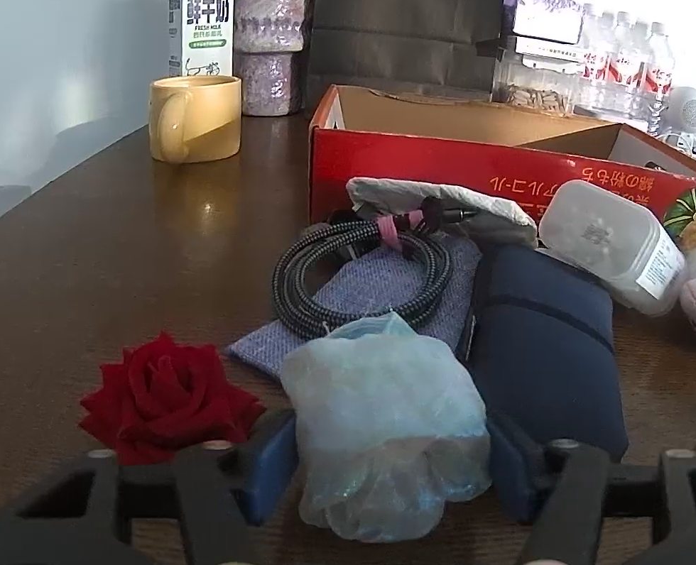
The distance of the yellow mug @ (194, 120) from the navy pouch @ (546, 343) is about 39.6 centimetres.
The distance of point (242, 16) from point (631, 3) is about 61.0 centimetres.
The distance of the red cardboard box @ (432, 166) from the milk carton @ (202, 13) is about 45.0 centimetres.
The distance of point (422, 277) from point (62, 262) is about 22.7 centimetres.
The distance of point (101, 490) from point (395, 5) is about 70.4 centimetres.
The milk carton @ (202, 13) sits 59.8 centimetres from the camera.
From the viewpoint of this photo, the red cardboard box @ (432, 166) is 33.1 centimetres away.
